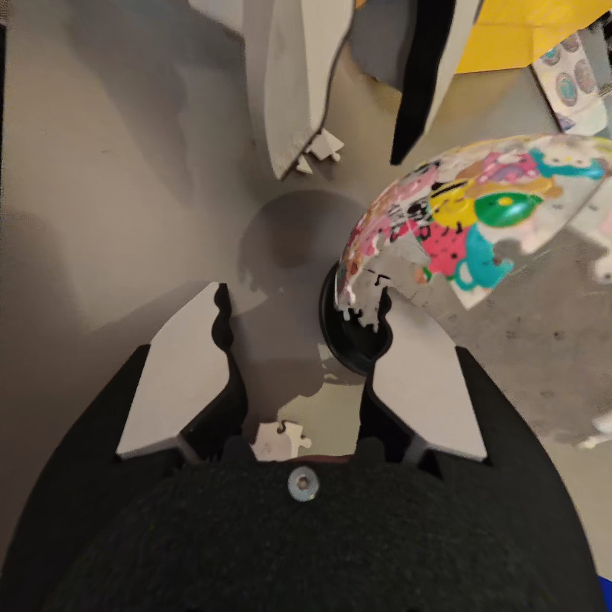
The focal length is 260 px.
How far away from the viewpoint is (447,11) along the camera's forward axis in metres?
0.099

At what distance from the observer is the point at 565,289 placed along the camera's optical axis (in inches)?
2.59

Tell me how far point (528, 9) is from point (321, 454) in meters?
0.359

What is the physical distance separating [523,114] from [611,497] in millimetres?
454

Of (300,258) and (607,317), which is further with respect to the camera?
(300,258)

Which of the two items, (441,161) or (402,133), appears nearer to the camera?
(441,161)

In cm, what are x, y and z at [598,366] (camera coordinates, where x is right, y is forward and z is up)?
(7.9, 6.9, -1.6)

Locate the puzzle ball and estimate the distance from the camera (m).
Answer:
[463, 225], 0.072 m

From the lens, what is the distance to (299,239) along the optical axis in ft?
0.555

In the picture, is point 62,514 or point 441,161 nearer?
point 62,514

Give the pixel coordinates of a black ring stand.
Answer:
[347,347]

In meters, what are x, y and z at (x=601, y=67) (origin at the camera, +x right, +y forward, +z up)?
(0.493, 0.428, 0.398)

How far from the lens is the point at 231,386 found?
7.2 cm

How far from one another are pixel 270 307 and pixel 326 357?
5.0 centimetres

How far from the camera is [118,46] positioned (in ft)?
0.452

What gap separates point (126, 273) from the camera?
12.8 cm

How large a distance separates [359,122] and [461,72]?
6.06 inches

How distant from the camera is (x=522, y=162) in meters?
0.072

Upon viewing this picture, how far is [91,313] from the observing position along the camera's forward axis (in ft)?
0.395

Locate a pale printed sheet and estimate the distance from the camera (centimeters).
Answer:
[576,83], 35.0 centimeters
